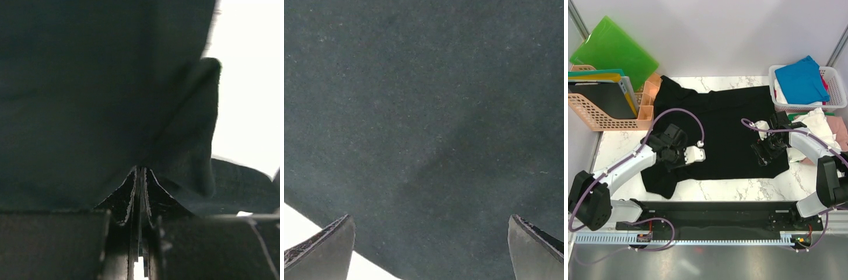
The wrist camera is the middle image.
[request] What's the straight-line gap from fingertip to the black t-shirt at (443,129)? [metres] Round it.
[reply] 0.05 metres
